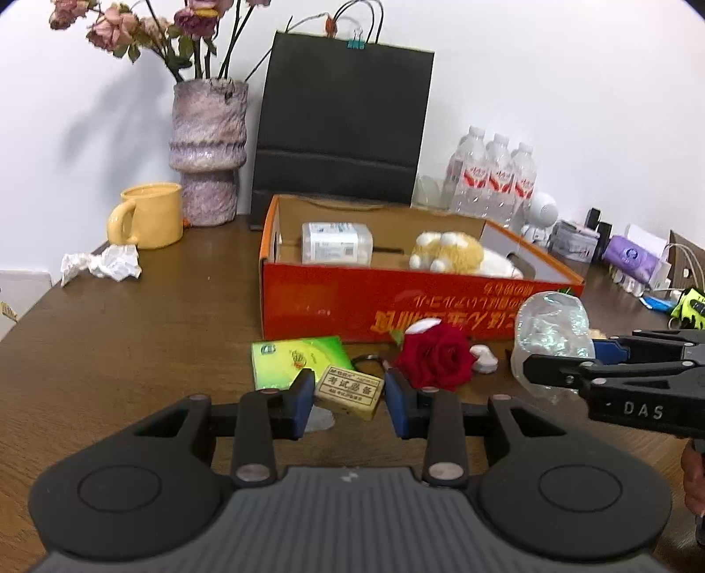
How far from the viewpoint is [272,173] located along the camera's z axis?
18.47 inches

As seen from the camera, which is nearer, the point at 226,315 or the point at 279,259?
the point at 226,315

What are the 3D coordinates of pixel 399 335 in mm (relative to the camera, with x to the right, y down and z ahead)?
(40, 32, 267)

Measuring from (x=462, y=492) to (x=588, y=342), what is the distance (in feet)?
0.566

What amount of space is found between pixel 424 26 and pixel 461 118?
0.673ft

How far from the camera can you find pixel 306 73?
16.15 inches

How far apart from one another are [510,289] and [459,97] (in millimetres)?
477

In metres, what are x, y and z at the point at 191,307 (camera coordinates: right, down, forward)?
(-0.152, 0.011, 0.290)

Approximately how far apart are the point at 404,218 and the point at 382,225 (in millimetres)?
33

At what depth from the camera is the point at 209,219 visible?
1.609 ft

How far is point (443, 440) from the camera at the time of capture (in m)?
0.072

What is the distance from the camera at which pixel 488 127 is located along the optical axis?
0.576 m

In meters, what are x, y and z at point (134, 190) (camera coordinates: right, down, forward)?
(-0.326, -0.159, 0.401)

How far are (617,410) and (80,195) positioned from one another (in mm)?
860

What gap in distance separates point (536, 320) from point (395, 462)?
127 mm

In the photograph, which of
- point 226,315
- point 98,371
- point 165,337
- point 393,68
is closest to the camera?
point 98,371

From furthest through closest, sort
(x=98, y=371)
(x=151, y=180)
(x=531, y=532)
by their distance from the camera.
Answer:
(x=151, y=180) → (x=98, y=371) → (x=531, y=532)

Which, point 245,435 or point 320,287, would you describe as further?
point 320,287

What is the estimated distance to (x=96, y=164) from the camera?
491mm

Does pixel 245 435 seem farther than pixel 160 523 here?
Yes

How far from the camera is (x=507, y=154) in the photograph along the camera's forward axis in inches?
22.37

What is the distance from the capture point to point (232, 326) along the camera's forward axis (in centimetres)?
27.4

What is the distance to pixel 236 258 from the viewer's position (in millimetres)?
398
